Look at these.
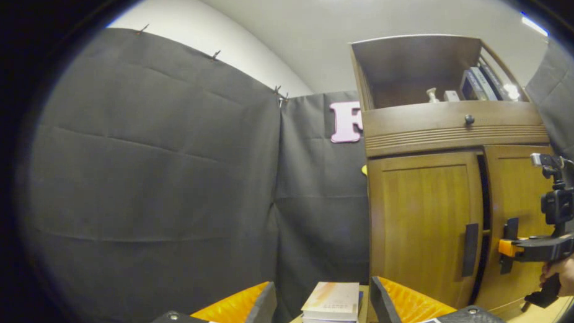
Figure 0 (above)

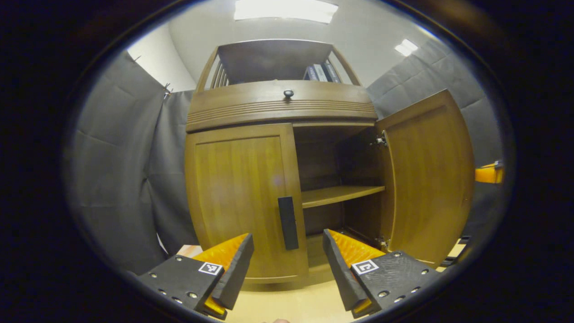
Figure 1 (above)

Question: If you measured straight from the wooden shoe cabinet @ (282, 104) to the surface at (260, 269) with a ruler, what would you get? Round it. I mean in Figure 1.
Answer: approx. 52 cm

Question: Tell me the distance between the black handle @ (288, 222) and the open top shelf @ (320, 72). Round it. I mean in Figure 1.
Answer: approx. 75 cm

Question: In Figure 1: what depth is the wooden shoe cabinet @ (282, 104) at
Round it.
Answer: approx. 37 cm

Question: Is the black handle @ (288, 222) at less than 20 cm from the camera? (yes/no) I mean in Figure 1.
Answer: no

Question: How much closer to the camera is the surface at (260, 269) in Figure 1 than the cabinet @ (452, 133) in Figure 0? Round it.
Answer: 9 cm

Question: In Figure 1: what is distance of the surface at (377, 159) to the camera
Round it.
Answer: approx. 42 cm

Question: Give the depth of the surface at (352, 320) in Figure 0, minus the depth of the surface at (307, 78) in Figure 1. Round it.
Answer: -30 cm

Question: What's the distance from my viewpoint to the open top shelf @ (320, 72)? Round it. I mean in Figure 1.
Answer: approx. 59 cm

